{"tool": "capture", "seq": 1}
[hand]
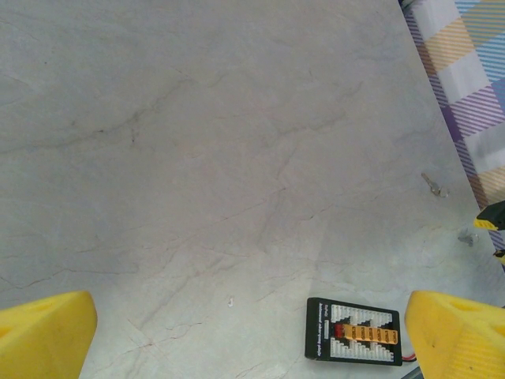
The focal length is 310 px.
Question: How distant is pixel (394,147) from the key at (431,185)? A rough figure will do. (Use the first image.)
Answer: about 0.11 m

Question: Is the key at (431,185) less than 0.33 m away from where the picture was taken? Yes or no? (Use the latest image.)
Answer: no

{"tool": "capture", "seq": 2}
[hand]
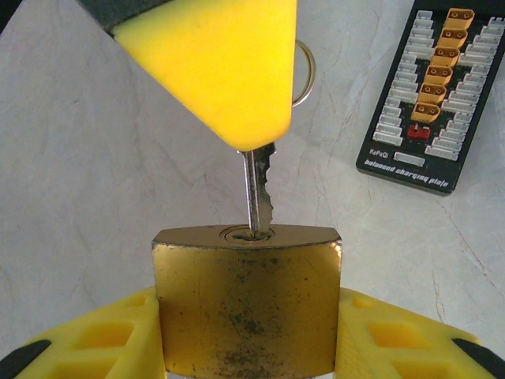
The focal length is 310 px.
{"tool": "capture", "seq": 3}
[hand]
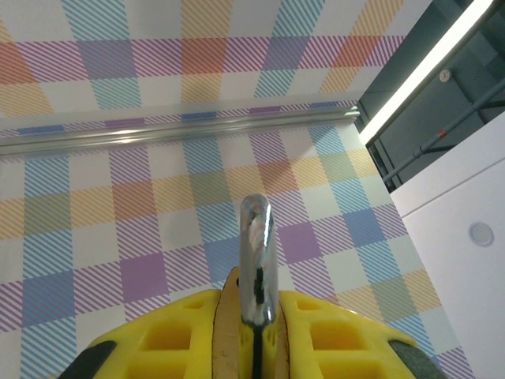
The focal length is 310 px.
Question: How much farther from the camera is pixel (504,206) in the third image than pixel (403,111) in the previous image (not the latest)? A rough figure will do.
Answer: 1.44 m

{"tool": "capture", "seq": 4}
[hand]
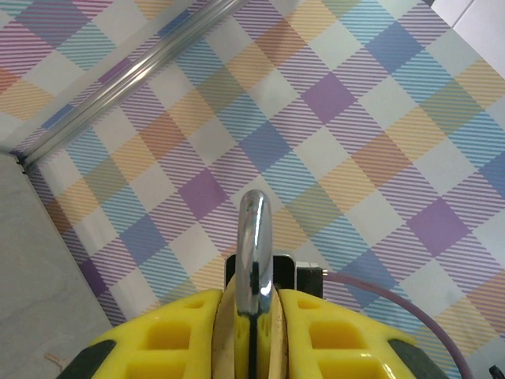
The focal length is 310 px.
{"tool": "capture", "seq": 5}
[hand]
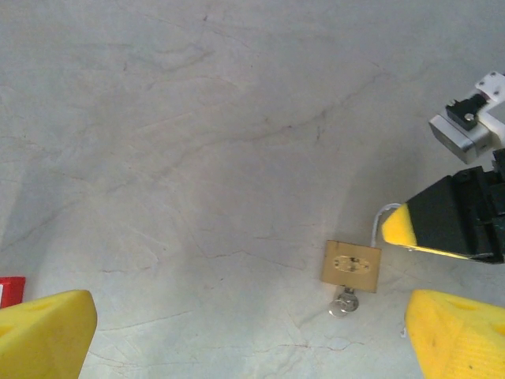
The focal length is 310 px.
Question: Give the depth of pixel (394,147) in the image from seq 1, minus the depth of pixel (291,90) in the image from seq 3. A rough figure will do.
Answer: -0.23 m

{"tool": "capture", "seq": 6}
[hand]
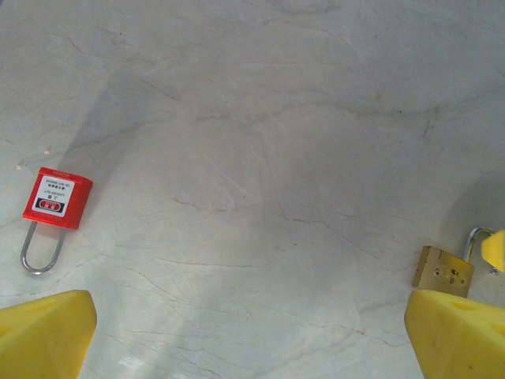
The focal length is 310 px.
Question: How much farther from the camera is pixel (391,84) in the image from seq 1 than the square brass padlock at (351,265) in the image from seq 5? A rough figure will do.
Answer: 0.33 m

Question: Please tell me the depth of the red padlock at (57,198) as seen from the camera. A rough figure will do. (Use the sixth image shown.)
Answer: about 0.26 m

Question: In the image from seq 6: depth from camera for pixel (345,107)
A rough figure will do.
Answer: about 0.31 m

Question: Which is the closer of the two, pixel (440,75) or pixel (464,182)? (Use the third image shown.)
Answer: pixel (464,182)

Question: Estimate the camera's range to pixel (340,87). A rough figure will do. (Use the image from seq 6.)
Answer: about 0.31 m

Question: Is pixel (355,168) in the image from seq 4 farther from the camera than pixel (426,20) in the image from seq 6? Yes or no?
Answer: yes

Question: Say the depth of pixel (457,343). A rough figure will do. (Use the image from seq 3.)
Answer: about 0.69 m

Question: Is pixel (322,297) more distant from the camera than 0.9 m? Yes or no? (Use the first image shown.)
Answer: no

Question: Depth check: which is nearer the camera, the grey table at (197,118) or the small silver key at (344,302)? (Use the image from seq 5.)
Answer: the small silver key

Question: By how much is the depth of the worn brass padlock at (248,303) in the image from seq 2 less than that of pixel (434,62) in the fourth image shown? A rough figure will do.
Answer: 0.58 m

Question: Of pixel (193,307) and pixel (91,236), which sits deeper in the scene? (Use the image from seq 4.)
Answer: pixel (91,236)

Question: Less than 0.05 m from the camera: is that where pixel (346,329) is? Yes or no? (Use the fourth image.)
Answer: no

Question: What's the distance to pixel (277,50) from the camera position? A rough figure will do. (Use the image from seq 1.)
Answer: about 0.48 m

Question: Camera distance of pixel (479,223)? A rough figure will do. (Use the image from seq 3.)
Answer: about 1.80 m

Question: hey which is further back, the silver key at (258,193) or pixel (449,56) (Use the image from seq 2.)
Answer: pixel (449,56)

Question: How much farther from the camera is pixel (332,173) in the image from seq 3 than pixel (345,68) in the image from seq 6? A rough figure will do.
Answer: 0.51 m

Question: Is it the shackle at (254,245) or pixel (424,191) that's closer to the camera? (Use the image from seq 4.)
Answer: the shackle at (254,245)

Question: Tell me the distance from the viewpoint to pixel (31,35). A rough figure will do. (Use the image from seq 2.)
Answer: about 0.44 m

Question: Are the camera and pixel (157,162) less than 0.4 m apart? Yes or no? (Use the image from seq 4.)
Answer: no

